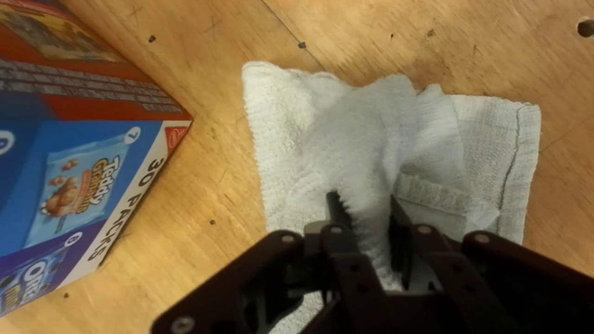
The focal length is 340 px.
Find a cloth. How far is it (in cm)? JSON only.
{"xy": [370, 142], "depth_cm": 16.3}
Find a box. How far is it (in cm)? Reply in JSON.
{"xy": [93, 125], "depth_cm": 16.6}
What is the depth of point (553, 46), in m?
0.20
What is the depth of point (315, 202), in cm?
18.5
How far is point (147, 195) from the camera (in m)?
0.28
